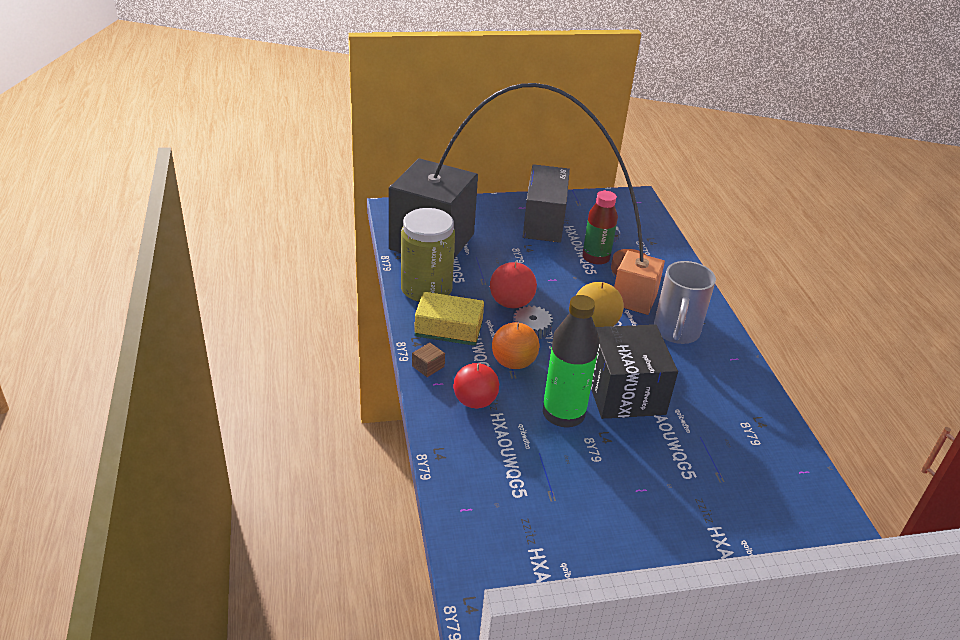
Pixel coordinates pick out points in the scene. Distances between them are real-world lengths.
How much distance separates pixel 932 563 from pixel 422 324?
76.8 cm

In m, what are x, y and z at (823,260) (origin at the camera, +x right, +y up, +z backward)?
(1.124, 0.195, -2.892)

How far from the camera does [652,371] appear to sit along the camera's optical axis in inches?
44.26

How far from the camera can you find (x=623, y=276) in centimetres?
132.1

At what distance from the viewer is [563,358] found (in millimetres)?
1081

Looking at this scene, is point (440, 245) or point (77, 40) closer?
point (440, 245)

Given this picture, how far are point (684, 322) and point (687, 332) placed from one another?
5.5 cm

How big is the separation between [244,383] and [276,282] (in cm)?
43.8

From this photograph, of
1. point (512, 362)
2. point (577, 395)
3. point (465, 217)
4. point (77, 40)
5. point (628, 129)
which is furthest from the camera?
point (77, 40)

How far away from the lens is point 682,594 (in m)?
0.58

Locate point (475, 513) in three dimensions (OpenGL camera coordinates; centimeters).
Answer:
(-0.5, -22.6, -103.1)

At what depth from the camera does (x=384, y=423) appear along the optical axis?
2.20m

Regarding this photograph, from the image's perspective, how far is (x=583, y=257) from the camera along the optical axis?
4.770 feet

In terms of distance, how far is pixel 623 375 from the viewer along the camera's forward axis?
1.12m

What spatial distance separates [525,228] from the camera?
4.846ft

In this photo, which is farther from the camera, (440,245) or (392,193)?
(392,193)

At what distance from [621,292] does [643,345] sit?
0.19 m
